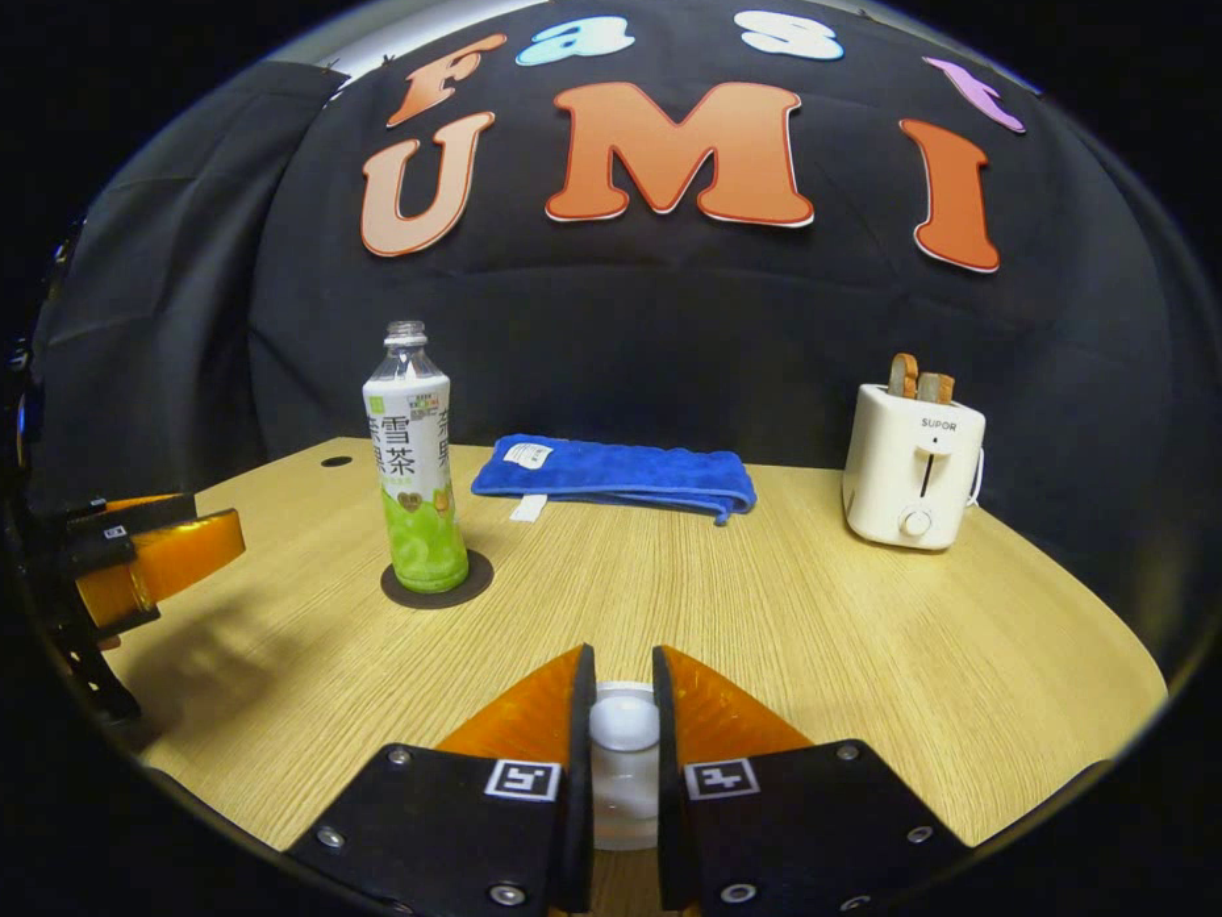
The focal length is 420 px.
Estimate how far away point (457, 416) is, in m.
0.674
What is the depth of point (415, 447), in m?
0.244
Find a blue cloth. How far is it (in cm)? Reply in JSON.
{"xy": [622, 474], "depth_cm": 50.2}
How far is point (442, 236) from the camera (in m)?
0.541
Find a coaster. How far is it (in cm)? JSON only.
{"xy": [476, 583], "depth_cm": 30.1}
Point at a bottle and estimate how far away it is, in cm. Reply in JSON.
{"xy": [407, 392], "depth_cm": 22.8}
